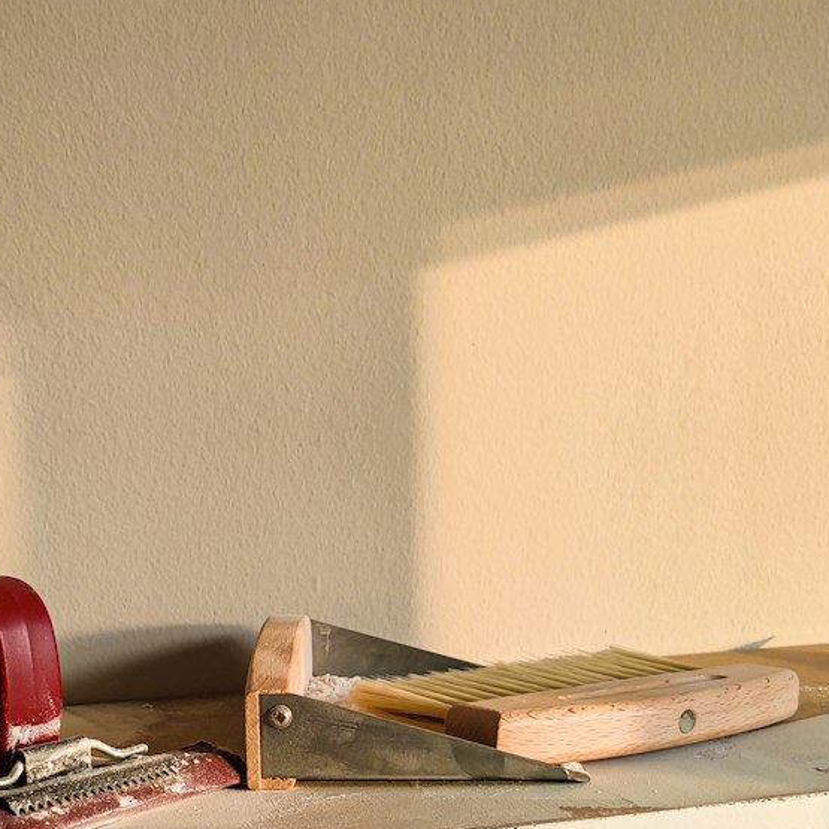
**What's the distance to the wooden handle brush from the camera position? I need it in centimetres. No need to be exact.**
~104 centimeters.

